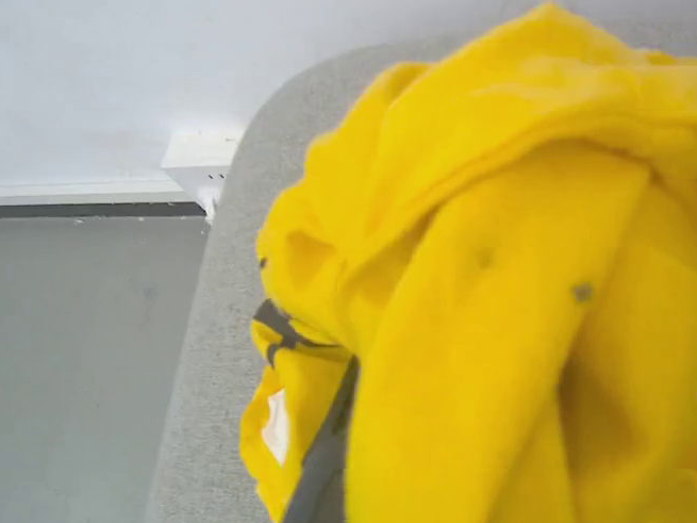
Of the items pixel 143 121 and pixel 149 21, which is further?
pixel 143 121

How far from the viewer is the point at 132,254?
799mm

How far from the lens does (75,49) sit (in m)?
0.55

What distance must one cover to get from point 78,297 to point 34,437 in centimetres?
18.8

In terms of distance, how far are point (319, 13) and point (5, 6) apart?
299 millimetres

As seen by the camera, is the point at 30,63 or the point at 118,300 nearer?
the point at 30,63

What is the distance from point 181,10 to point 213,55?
52mm

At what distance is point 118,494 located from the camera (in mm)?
643

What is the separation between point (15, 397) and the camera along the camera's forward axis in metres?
0.73

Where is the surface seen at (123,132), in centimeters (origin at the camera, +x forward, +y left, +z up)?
(66.7, 26.5, 15.2)

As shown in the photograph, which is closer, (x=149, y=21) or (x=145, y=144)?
(x=149, y=21)

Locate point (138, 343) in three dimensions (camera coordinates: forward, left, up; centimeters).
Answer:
(72.4, 27.1, -10.8)

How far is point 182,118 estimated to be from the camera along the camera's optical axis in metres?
0.62

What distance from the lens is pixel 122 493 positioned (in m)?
0.64

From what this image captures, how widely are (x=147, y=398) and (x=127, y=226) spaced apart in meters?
0.28

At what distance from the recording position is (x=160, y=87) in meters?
0.57

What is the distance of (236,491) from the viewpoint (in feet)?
0.75

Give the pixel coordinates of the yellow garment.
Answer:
(571,258)
